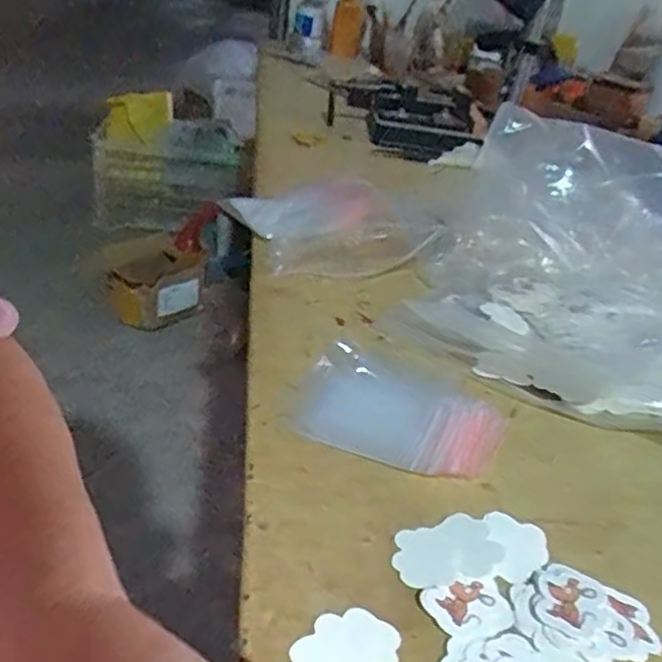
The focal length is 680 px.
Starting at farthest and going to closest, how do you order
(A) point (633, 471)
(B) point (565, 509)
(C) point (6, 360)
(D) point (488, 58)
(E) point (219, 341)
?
1. (E) point (219, 341)
2. (D) point (488, 58)
3. (A) point (633, 471)
4. (B) point (565, 509)
5. (C) point (6, 360)

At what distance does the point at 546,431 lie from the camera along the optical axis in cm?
46.8

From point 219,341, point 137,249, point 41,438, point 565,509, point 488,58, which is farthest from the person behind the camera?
point 137,249

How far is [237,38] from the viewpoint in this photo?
227.7 cm

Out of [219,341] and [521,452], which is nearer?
[521,452]

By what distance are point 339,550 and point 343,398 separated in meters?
0.127

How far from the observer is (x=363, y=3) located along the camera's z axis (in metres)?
1.419

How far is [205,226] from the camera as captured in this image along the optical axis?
196.4cm

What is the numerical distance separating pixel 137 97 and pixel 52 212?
46.3cm

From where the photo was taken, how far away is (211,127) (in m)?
2.221

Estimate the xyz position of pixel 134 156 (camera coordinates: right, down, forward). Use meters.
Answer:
(-0.625, -0.554, 2.152)

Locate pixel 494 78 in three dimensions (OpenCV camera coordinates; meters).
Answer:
(0.337, -0.519, 1.390)

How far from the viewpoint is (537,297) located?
1.974 feet

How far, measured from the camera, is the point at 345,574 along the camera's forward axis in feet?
1.113

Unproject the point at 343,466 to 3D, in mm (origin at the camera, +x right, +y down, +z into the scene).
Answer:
(8, 82, 408)

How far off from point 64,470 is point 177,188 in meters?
1.916

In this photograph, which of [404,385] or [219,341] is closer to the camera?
[404,385]

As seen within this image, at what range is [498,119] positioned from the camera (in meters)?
0.553

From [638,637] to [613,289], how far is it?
348 mm

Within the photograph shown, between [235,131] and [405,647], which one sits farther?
[235,131]

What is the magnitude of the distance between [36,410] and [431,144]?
0.895 metres

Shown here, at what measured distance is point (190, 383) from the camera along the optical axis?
172.5 centimetres

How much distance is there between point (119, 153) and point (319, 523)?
2018 millimetres
